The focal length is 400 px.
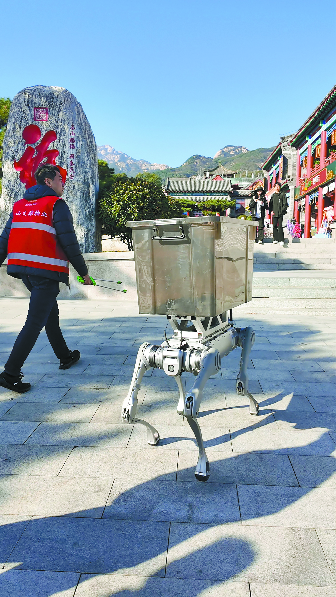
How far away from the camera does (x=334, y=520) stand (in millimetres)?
1951

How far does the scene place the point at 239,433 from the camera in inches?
112

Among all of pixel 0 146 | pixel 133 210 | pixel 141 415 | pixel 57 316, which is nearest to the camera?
pixel 141 415

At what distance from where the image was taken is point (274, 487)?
221cm

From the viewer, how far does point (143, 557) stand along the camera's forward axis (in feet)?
5.62

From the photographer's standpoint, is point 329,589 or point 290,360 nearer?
point 329,589

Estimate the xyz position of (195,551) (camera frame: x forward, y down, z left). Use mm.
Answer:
(1744, 1103, -121)

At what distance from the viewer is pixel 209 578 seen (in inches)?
63.4

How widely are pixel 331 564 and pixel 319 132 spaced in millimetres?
29737

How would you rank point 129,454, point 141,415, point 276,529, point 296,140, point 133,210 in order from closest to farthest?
point 276,529
point 129,454
point 141,415
point 133,210
point 296,140

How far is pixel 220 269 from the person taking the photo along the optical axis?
2266 mm

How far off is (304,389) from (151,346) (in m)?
1.89

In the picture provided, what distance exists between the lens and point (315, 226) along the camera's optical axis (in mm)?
29641

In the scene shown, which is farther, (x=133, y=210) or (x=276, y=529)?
(x=133, y=210)

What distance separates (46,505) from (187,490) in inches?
29.3

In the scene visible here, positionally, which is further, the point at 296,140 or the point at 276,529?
the point at 296,140

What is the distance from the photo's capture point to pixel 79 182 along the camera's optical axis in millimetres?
10914

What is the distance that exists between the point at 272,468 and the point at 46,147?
10.4 metres

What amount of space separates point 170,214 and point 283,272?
806cm

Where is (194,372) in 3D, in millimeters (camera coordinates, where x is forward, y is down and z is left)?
(2338, 431, -153)

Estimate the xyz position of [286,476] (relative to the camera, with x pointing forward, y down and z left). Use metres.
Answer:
(2.32, 1.03, -0.69)

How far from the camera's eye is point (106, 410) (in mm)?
3209

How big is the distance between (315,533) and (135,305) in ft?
20.9
